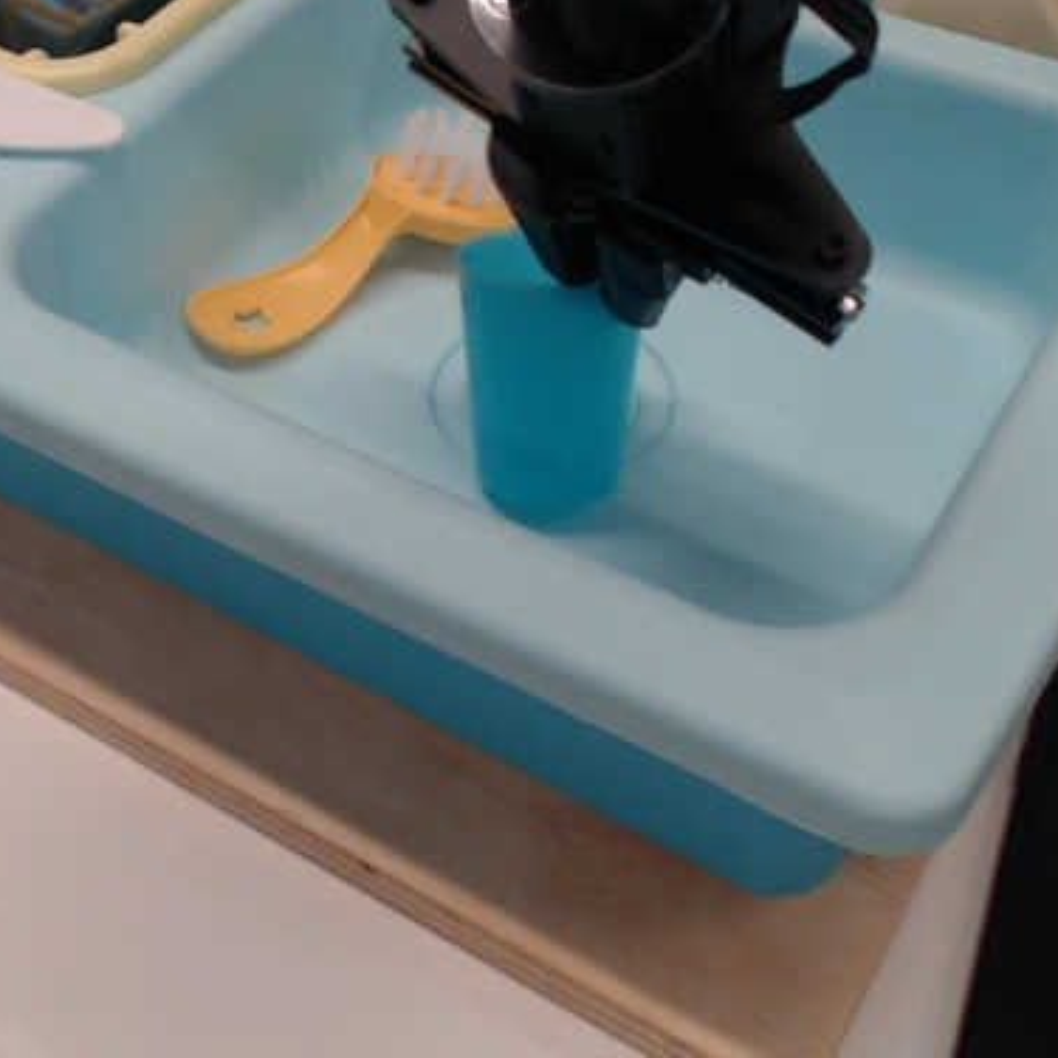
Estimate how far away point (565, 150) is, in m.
0.300
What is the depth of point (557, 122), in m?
0.295
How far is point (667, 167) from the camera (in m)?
0.296
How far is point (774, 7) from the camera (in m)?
0.289
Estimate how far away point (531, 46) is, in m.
0.257
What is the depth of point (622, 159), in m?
0.287
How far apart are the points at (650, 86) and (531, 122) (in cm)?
5.0
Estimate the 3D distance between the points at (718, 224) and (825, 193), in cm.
1.9
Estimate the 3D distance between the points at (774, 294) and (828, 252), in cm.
2.3
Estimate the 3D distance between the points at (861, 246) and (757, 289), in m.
0.030
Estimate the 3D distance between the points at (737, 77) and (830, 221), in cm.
3.1
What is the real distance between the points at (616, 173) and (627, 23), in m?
0.049
